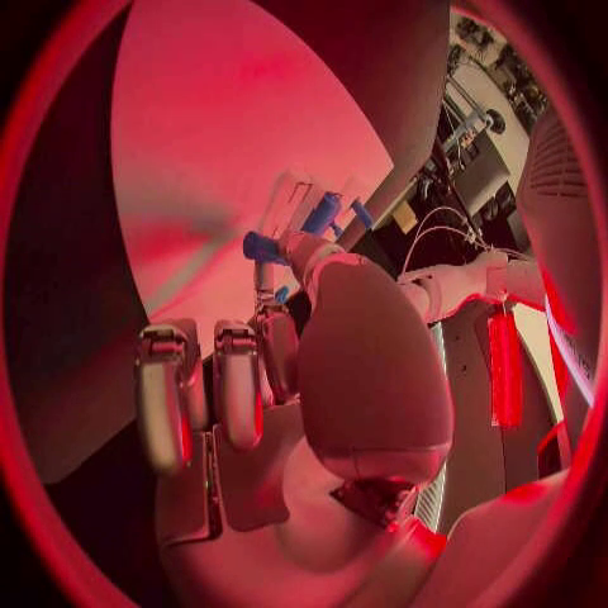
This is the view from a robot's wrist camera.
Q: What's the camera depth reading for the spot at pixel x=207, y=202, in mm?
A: 88 millimeters
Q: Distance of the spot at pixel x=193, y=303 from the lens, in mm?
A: 153 millimeters
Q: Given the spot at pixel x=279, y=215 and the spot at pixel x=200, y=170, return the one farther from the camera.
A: the spot at pixel x=279, y=215
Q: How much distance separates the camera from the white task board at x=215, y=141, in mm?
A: 64 millimeters
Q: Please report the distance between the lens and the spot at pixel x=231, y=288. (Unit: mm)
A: 195 millimeters
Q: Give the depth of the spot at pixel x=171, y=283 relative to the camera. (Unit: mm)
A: 110 millimeters
